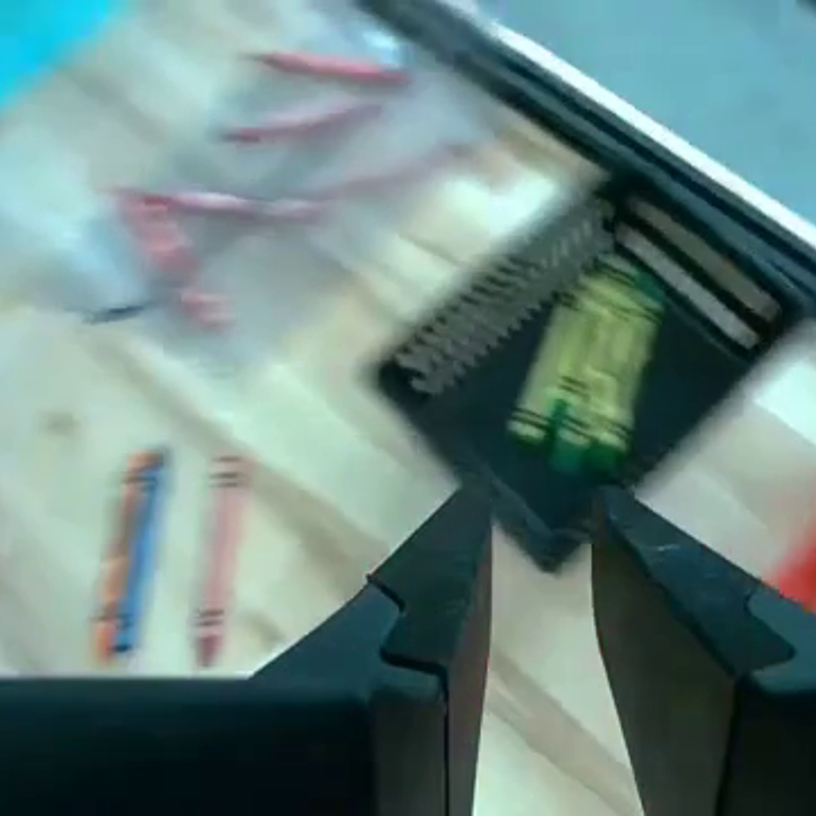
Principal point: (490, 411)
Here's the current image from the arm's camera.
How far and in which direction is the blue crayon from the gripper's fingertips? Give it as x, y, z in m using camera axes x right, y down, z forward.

[-0.163, 0.015, 0.232]

